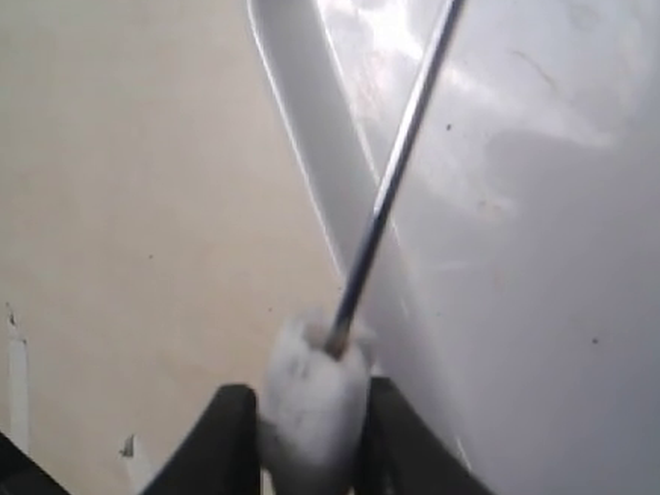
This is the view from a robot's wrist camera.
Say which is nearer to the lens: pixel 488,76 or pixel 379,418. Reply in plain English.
Pixel 379,418 sits closer.

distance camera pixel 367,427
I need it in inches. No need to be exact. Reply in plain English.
Estimated at 4 inches.

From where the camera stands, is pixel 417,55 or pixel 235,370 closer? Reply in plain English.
Pixel 417,55, by the look of it.

